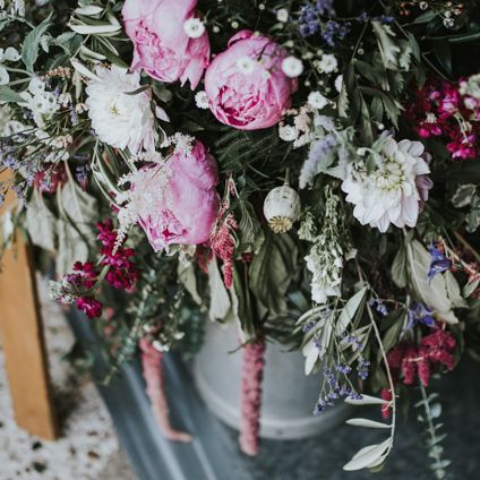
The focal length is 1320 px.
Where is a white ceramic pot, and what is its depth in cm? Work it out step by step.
Position in the image: (275, 387)
Edge pixels: (198, 354), (335, 425)
Apparent size = sqrt((335 - 198)**2 + (425 - 354)**2) = 154 px
Actual size ~ 16.7 cm
Depth = focal length * actual size / apparent size = 1320 * 16.7 / 154 = 143.1 cm
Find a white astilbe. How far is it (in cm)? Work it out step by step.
Position in the image: (146, 186)
Edge pixels: (116, 247), (181, 134)
Apparent size = sqrt((181 - 116)**2 + (247 - 134)**2) = 130 px
Actual size ~ 10.6 cm
Depth = focal length * actual size / apparent size = 1320 * 10.6 / 130 = 107.6 cm
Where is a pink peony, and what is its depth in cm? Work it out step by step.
Position in the image: (185, 200)
Edge pixels: (159, 250), (205, 147)
Apparent size = sqrt((205 - 159)**2 + (250 - 147)**2) = 113 px
Actual size ~ 9.1 cm
Depth = focal length * actual size / apparent size = 1320 * 9.1 / 113 = 106.3 cm
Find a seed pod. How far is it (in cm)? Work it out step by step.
Position in the image: (282, 208)
Edge pixels: (276, 232), (286, 186)
Apparent size = sqrt((286 - 276)**2 + (232 - 186)**2) = 47 px
Actual size ~ 3.8 cm
Depth = focal length * actual size / apparent size = 1320 * 3.8 / 47 = 106.7 cm
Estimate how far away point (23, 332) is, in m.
1.374
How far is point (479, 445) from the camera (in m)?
1.456
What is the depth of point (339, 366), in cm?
111.3
